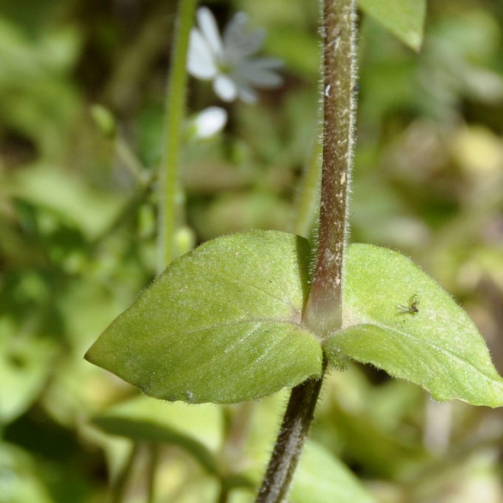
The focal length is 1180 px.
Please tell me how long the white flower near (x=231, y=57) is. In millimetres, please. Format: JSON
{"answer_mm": 16}
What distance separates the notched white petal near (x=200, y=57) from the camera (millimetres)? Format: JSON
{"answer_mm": 185}
